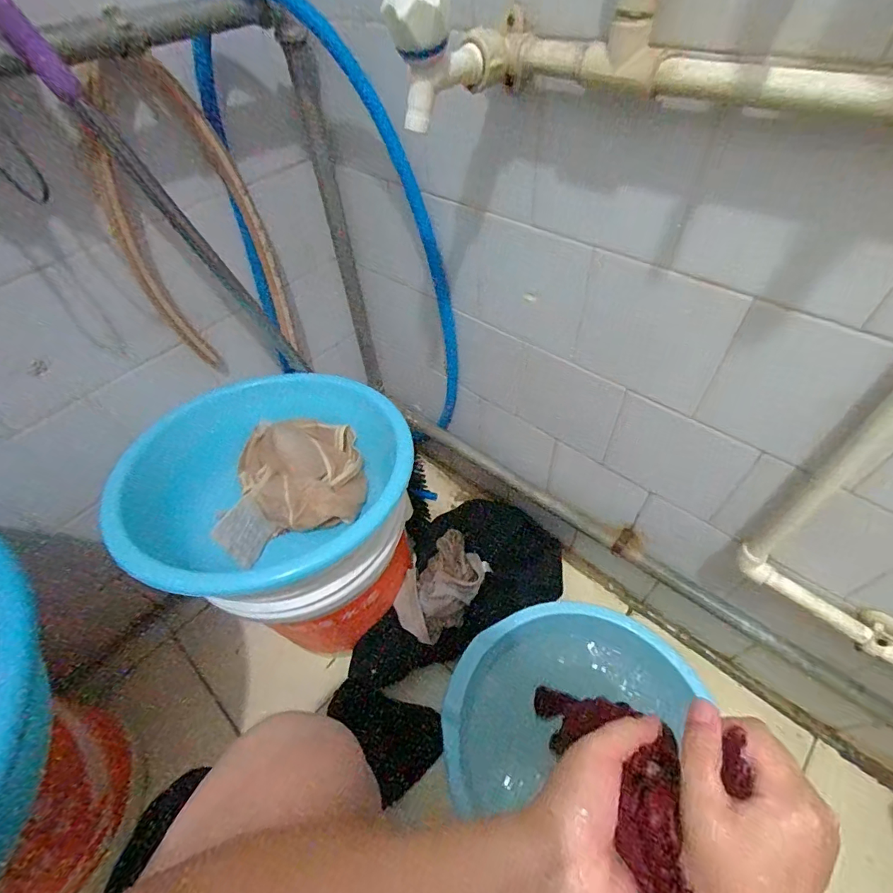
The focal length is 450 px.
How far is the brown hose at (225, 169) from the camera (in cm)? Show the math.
Opposite edges: (79, 63), (221, 364)
Actual size: about 42.2 cm
Apparent size = sqrt((221 - 79)^2 + (364 - 63)^2) = 333 px
Distance = focal length * actual size / apparent size = 450 * 42.2 / 333 = 57.0 cm
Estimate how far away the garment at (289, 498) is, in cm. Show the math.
Opposite edges: (223, 513), (359, 513)
Actual size: about 18.1 cm
Apparent size = 359 - 223 = 136 px
Distance = focal length * actual size / apparent size = 450 * 18.1 / 136 = 59.9 cm
